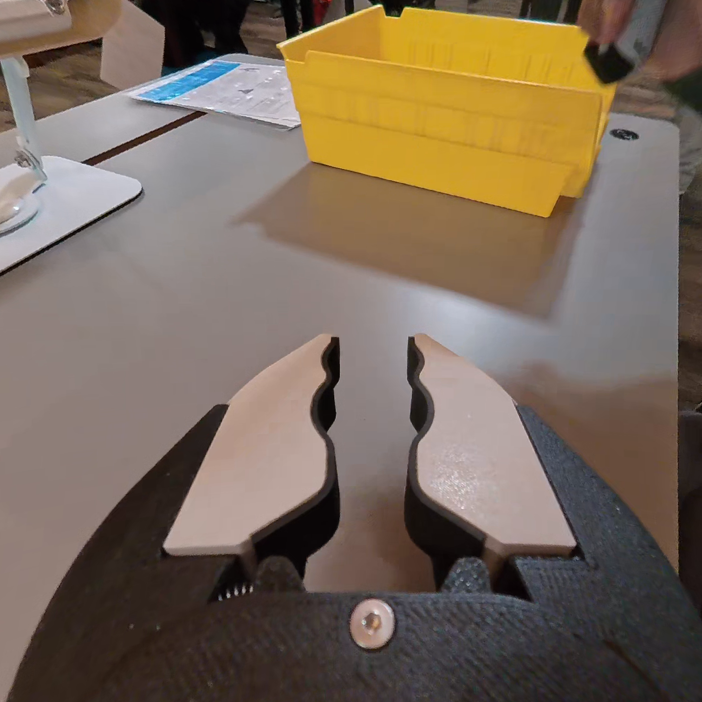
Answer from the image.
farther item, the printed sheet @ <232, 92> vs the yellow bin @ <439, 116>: the printed sheet
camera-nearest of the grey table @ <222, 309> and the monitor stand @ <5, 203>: the grey table
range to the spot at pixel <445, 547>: 3 in
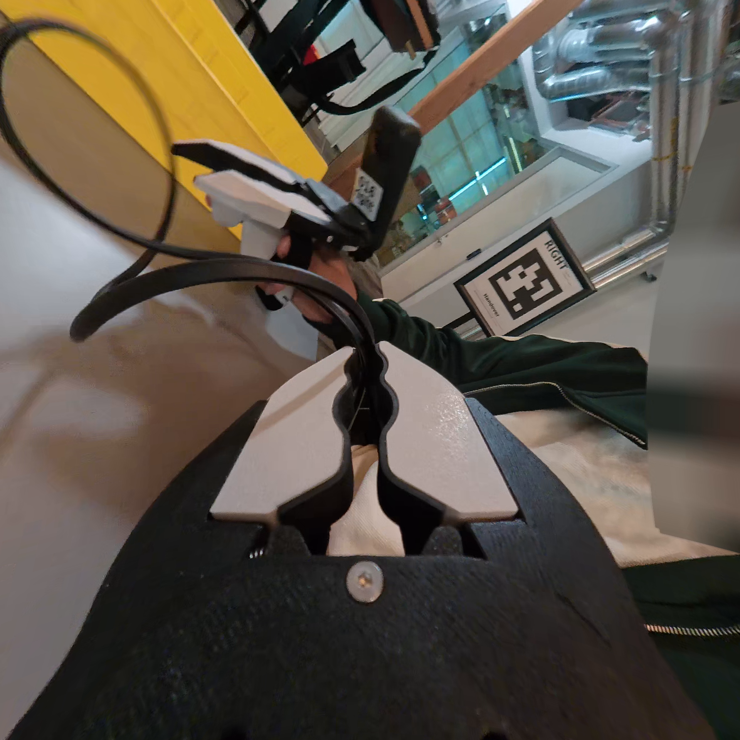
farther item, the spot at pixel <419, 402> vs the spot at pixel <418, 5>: the spot at pixel <418, 5>
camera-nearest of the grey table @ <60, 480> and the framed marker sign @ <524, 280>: the grey table
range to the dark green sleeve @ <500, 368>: 17 in
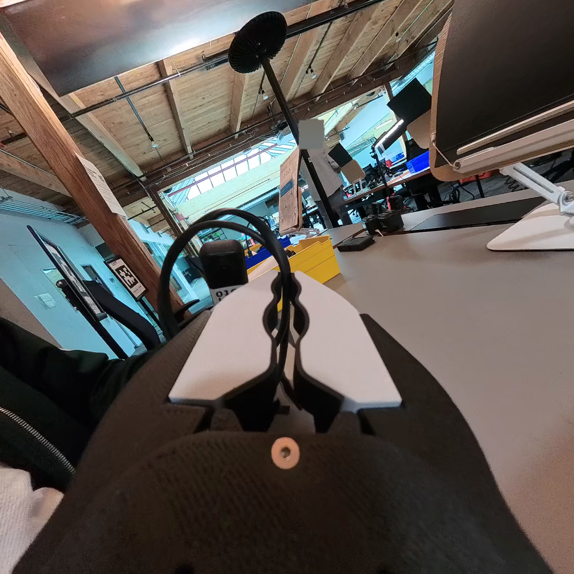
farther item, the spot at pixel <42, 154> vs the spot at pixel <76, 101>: the spot at pixel <76, 101>
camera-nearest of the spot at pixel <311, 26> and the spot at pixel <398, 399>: the spot at pixel <398, 399>
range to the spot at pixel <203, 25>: 75 in
